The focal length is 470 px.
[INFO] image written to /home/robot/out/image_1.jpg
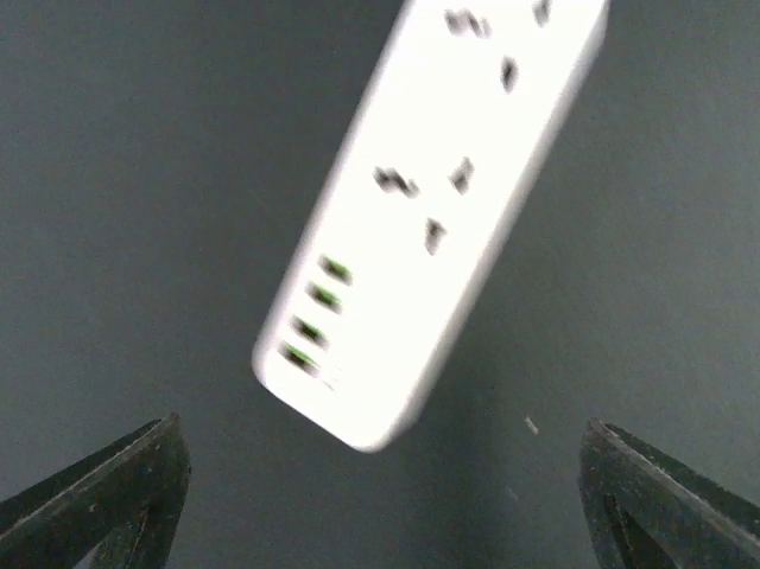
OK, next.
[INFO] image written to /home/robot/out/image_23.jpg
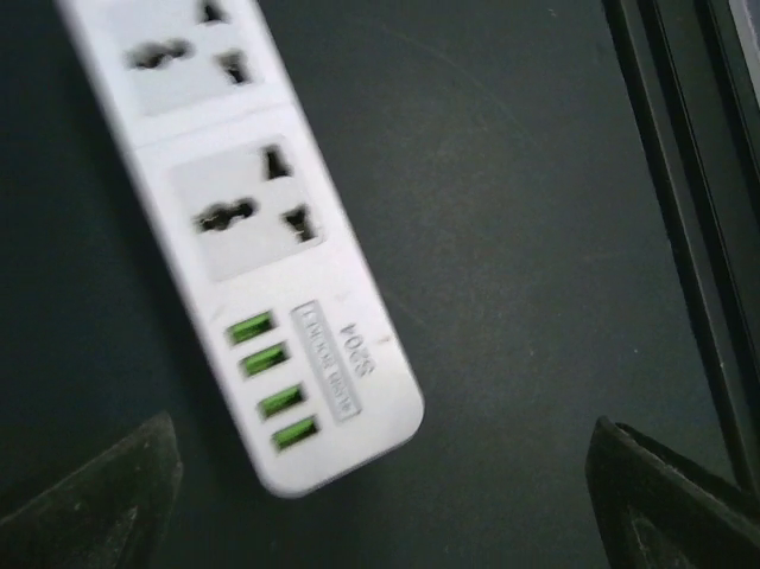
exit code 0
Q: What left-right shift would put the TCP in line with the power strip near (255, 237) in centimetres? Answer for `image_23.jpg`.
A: left by 3.6 cm
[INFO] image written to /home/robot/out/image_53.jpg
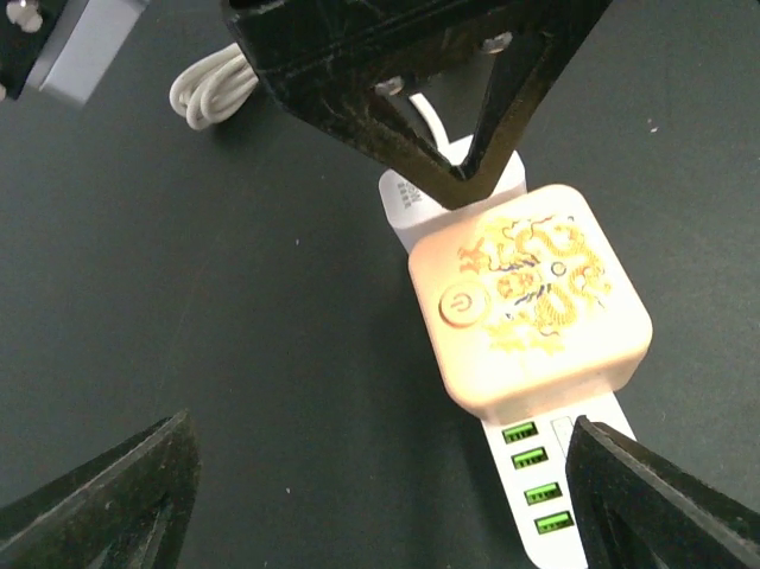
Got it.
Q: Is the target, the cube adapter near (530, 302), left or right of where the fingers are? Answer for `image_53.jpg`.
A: right
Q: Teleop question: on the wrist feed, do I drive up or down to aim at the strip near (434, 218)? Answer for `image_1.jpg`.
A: up
